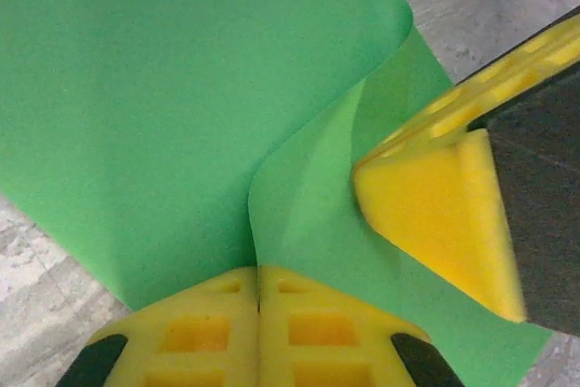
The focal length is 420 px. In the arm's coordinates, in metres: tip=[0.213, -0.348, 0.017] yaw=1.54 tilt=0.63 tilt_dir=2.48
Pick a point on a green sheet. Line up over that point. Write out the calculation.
Green sheet: pixel (311, 229)
Going straight down, the gripper lands at: (253, 289)
Offset right in the image ≈ 0.015 m
Offset up in the image ≈ 0.013 m
Image right, in the arm's axes = (cos(yaw), sin(yaw)) = (cos(1.54), sin(1.54)) = (0.031, 1.000)
Image up, in the arm's axes = (-sin(yaw), cos(yaw)) = (-1.000, 0.031)
Move = offset right × image right + offset up × image up = 0.015 × (0.031, 1.000) + 0.013 × (-1.000, 0.031) = (-0.013, 0.015) m
New position = tip + move = (0.213, -0.348) + (-0.013, 0.015) = (0.200, -0.333) m
Length of the move = √((-0.013)² + 0.015²) = 0.01985 m
Lined up before moving (within 0.02 m)? 0.01985 < 0.02, so yes
